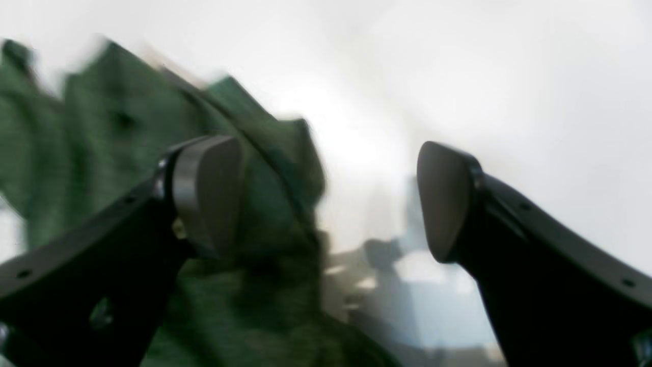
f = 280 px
**the camera and the spot at (365, 220) less than 21 centimetres apart? True or false?**
true

**So how far away from us is the spot at (409, 178) in this picture?**
15.1 centimetres or so.

**Say the depth of the spot at (622, 203).**
Around 13.7 centimetres.

